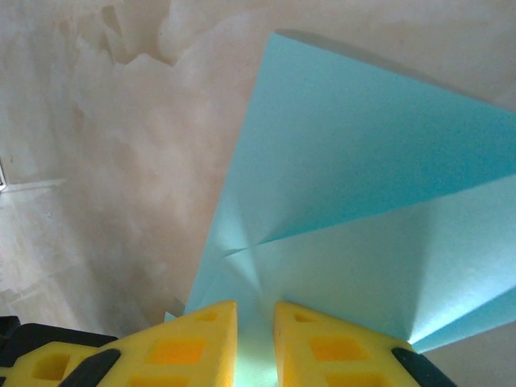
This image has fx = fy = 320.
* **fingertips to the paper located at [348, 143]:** 5.6 cm
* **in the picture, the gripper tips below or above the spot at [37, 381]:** above
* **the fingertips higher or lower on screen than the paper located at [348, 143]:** lower
